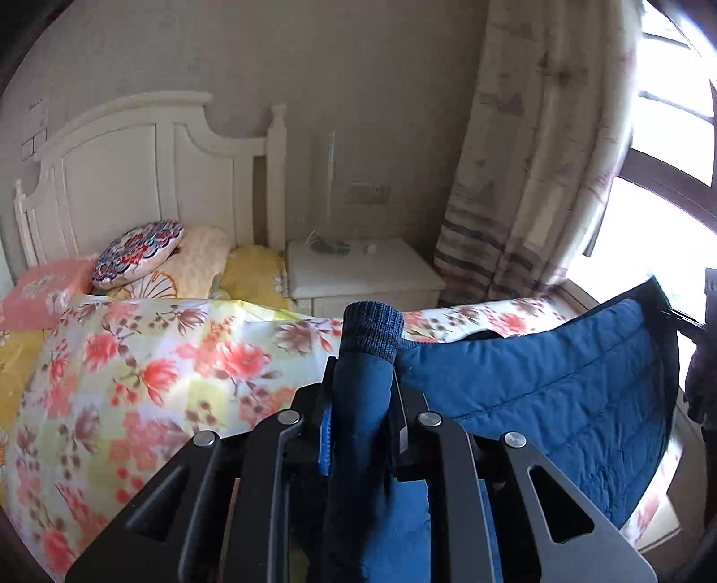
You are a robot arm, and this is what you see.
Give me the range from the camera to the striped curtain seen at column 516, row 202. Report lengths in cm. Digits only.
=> 76.7
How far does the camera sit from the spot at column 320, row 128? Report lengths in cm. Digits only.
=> 88.5
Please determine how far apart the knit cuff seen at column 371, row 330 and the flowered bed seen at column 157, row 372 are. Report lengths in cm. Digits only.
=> 31.5
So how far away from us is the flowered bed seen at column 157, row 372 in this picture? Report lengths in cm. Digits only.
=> 26.7
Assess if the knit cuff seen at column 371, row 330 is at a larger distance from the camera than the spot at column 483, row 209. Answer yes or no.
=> no
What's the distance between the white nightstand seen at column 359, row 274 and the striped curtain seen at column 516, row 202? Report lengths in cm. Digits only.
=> 58.4
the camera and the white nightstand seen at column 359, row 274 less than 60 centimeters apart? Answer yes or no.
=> no
